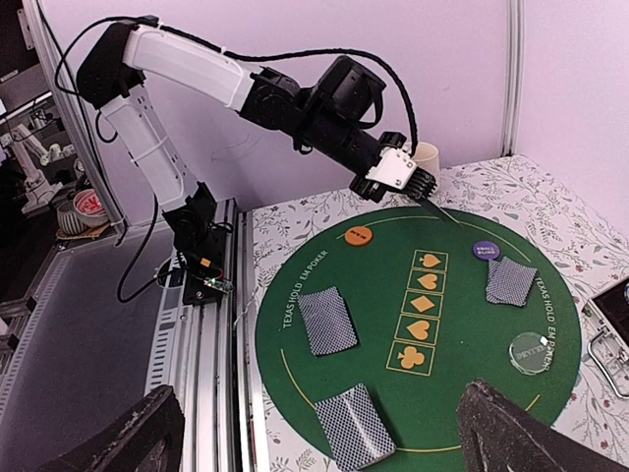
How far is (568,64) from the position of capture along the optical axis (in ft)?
1.615

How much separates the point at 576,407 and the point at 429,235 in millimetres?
369

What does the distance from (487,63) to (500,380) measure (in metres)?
0.696

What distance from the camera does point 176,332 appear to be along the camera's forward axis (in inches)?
18.93

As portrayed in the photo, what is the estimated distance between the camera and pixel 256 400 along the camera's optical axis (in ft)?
1.247

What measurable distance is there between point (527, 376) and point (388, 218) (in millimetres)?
374

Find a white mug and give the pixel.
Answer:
[425, 152]

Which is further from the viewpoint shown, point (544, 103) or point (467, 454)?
point (544, 103)

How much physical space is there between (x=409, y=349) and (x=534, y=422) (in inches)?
14.27

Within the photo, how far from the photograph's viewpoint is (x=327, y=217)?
2.157 ft

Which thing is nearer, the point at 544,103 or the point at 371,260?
the point at 371,260

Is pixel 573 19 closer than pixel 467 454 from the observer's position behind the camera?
No

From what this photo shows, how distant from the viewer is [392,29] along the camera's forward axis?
1.964 ft

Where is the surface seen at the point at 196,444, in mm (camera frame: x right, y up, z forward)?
(-146, -257, 336)

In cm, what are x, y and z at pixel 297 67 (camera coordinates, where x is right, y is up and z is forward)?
(-3.8, 33.9, 62.5)

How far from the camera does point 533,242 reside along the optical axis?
508 millimetres

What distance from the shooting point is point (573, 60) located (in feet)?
1.559

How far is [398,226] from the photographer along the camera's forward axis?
0.599 meters
